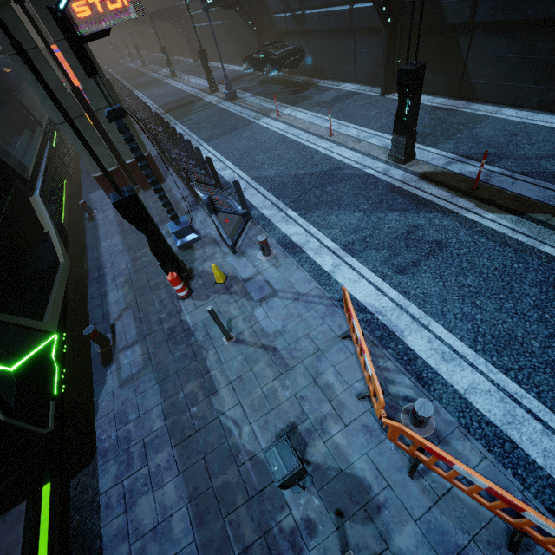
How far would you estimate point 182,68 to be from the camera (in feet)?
102

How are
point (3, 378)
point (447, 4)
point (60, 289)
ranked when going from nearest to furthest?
point (3, 378)
point (60, 289)
point (447, 4)

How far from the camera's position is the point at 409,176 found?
8.15m

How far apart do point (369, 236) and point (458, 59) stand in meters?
9.05

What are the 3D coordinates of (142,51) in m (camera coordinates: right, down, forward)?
(-28.69, -48.06, 59.03)

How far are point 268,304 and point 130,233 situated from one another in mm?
6084

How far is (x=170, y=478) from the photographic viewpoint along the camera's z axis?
4.18m

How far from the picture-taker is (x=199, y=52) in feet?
60.4

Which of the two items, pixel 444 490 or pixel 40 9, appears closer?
pixel 444 490

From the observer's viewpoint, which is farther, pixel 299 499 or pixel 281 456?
pixel 299 499

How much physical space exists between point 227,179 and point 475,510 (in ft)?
34.4

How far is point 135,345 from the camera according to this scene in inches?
238

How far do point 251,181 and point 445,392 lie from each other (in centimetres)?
846

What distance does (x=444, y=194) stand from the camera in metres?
7.25

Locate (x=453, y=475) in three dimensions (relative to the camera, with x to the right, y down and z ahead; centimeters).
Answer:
(198, 224, 313)

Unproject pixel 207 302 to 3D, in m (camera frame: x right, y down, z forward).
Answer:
(-1.62, 0.57, 6.45)

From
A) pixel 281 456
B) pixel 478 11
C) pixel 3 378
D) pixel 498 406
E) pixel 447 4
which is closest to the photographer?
pixel 281 456

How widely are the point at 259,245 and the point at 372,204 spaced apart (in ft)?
11.1

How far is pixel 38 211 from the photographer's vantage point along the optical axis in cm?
796

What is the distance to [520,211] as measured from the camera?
628 cm

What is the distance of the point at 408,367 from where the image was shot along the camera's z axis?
454 centimetres

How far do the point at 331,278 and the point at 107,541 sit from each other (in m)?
5.56

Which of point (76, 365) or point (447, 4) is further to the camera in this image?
point (447, 4)
